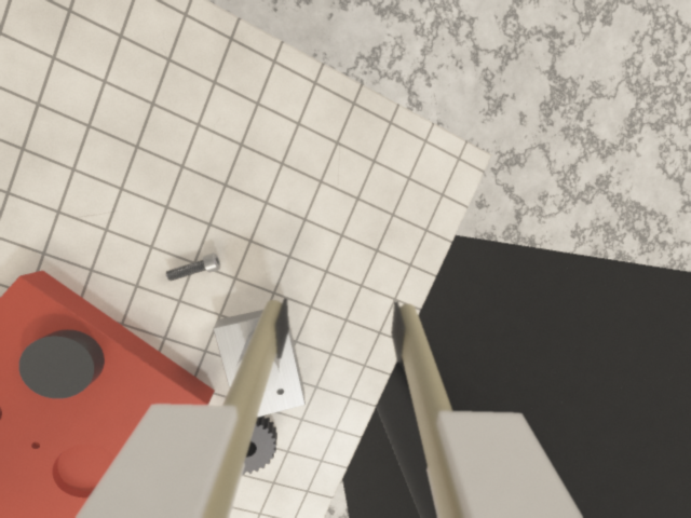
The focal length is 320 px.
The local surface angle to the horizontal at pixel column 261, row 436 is 1°.
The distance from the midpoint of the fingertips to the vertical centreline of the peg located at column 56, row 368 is 17.0 cm.
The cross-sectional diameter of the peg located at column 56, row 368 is 4.1 cm.
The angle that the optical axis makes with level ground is 78°.
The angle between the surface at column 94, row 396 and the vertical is 90°.
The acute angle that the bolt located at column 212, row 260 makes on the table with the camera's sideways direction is 16°.
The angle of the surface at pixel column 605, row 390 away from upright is 0°.
